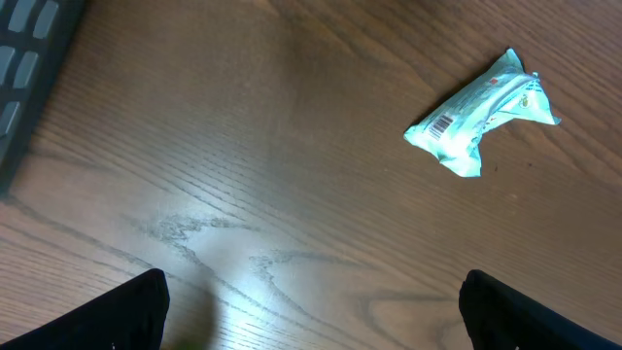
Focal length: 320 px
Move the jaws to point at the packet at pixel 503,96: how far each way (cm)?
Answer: right by 15.9 centimetres and up by 1.6 centimetres
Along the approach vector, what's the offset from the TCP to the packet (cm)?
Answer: 19.4 centimetres
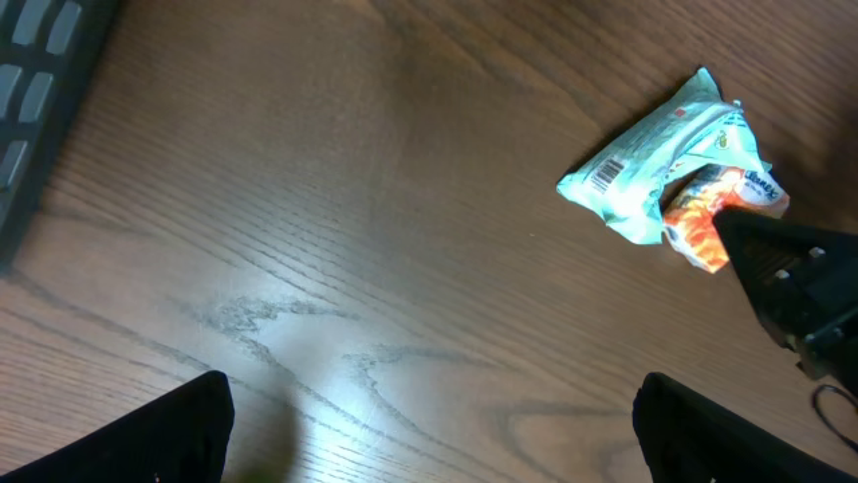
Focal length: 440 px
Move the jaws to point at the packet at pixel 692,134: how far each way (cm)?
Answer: right by 15.8 centimetres and up by 1.5 centimetres
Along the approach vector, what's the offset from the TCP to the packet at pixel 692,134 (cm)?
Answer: 19.4 centimetres
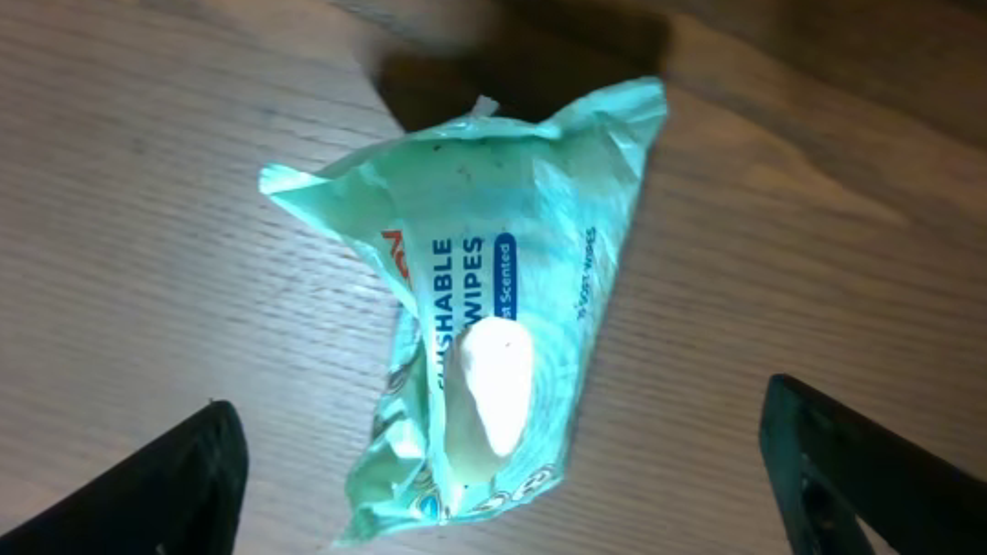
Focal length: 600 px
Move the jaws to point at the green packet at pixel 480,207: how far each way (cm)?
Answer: left by 0.1 centimetres and up by 2.8 centimetres
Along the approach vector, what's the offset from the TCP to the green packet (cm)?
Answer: 2.9 centimetres
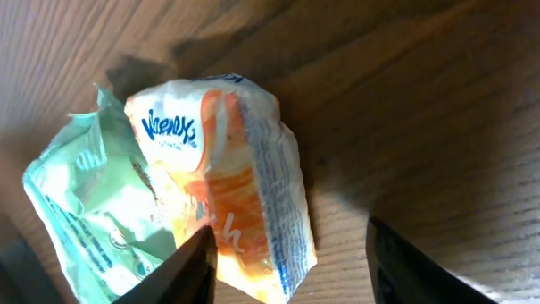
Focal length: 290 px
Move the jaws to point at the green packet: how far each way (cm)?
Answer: left by 6.3 centimetres and up by 2.2 centimetres
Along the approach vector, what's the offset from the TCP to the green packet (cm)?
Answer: 0.6 centimetres
